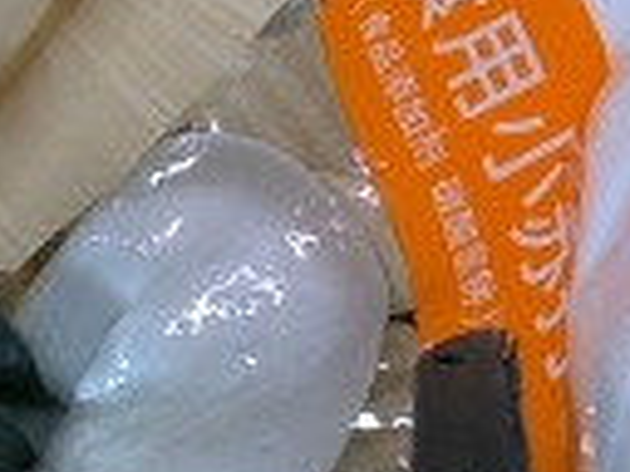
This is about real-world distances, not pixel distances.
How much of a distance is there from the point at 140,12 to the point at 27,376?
130mm

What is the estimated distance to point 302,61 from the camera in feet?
0.544

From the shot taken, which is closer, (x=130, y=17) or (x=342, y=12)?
(x=342, y=12)

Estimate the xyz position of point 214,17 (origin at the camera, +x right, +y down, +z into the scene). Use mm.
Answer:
(-21, -48, 246)

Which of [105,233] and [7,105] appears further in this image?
[7,105]

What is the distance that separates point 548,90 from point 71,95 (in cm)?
16.2

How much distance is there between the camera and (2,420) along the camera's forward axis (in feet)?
0.520

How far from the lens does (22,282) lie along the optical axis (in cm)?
20.2

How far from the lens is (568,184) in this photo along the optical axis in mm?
118

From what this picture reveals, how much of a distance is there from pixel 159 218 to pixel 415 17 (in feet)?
0.165

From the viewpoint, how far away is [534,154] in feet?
0.438

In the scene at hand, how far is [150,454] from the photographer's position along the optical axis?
14.8 centimetres

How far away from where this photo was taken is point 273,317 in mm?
149

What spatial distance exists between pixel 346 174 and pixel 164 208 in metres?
0.032

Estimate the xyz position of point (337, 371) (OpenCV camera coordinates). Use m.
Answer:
(0.003, 0.016, 0.128)

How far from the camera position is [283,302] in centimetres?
15.0

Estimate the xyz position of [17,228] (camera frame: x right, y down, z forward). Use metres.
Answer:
(-0.069, -0.001, 0.261)

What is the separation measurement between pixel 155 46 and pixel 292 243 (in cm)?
11.8

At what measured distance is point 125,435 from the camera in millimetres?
153

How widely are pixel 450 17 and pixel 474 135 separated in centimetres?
1.8
